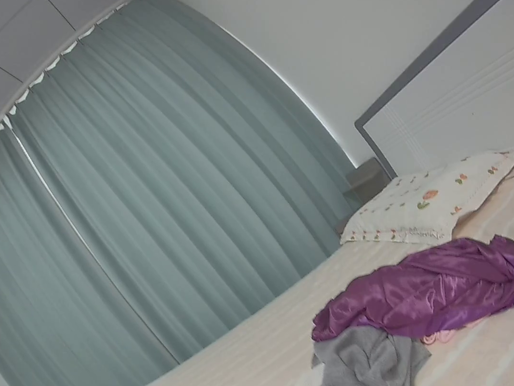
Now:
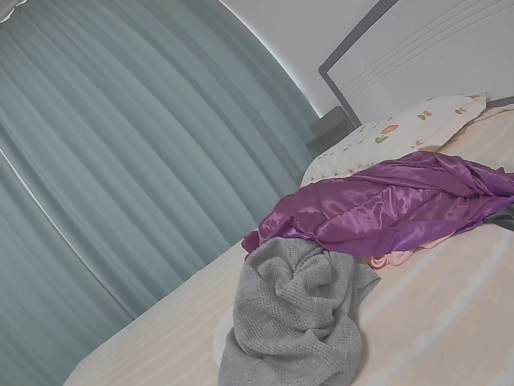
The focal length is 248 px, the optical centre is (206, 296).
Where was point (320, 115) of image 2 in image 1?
[356, 165]
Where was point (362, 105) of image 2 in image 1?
[397, 157]
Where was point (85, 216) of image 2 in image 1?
[133, 262]
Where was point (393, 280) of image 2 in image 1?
[442, 356]
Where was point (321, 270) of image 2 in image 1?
[390, 356]
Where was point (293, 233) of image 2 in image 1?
[364, 320]
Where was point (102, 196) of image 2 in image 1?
[150, 244]
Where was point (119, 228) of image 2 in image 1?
[166, 274]
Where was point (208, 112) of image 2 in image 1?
[250, 165]
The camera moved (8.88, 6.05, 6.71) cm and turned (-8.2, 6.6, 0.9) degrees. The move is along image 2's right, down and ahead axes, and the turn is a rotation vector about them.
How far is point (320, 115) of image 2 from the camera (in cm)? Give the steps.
Match in image 1: (356, 165)
Lens distortion: too large to triangulate
Depth by eye ≈ 118.5 cm
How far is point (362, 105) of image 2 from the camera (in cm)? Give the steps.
Match in image 1: (397, 157)
Lens distortion: too large to triangulate
Depth by eye ≈ 81.1 cm
